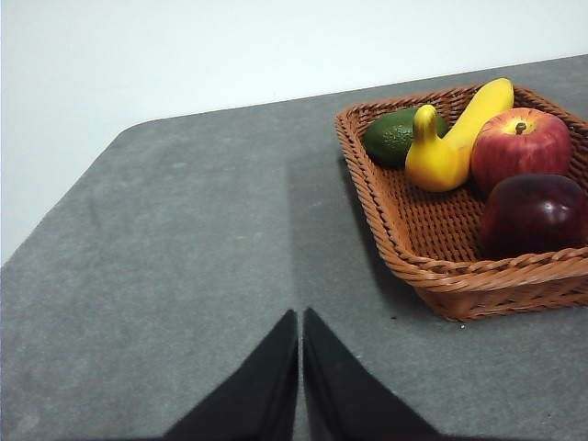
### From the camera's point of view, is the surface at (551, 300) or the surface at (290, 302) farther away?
the surface at (290, 302)

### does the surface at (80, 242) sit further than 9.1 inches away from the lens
yes

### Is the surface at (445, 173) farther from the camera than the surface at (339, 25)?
no

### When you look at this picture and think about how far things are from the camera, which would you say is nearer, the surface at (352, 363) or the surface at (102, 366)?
the surface at (352, 363)

